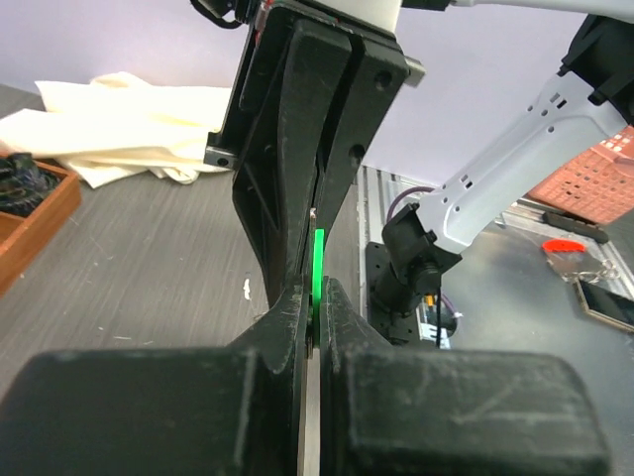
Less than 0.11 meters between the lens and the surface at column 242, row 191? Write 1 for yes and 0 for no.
0
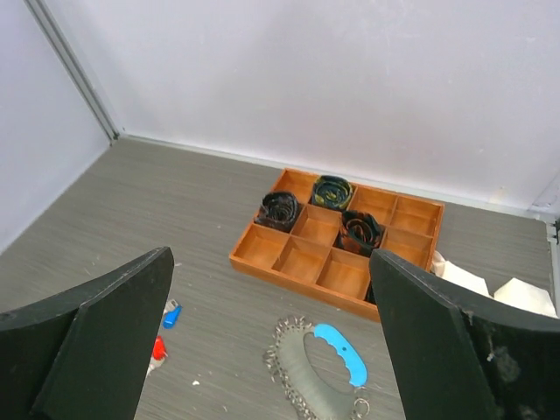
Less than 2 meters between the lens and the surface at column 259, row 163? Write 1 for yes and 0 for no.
1
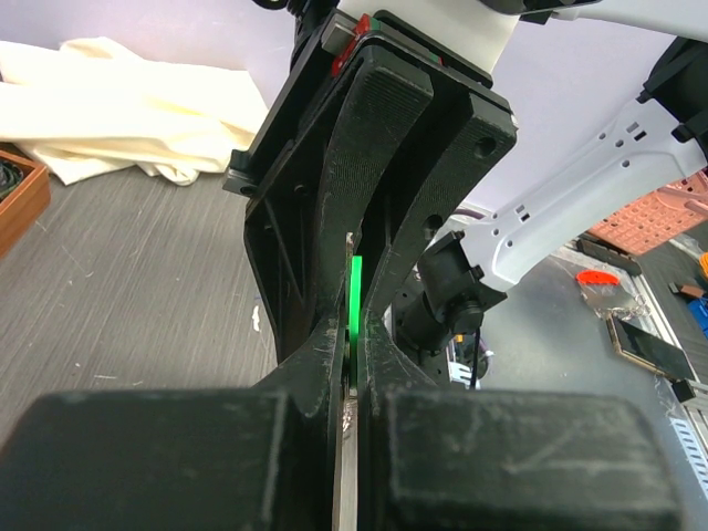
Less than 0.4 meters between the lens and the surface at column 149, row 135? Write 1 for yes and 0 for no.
0
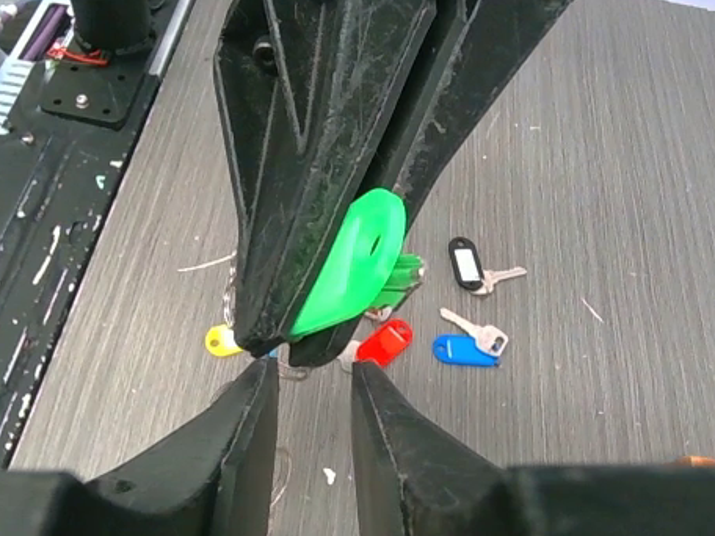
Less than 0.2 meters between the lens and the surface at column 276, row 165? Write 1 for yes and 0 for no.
1
